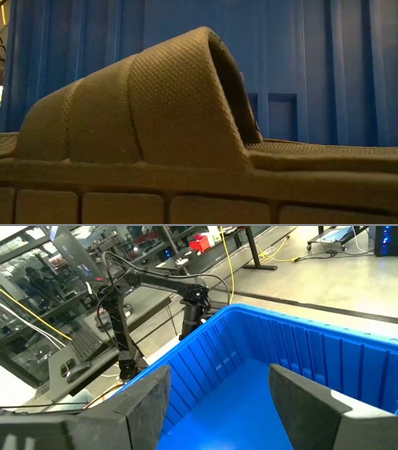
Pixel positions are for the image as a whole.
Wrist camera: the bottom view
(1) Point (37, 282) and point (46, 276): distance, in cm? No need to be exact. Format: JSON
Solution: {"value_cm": 16}
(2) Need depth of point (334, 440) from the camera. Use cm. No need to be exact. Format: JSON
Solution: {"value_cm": 6}
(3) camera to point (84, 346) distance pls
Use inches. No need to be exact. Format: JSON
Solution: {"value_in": 44}
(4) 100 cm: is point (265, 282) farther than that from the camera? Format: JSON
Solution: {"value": true}
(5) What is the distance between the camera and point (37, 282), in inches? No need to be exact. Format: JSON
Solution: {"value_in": 117}
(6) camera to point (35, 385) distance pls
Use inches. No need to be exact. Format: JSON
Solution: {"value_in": 123}
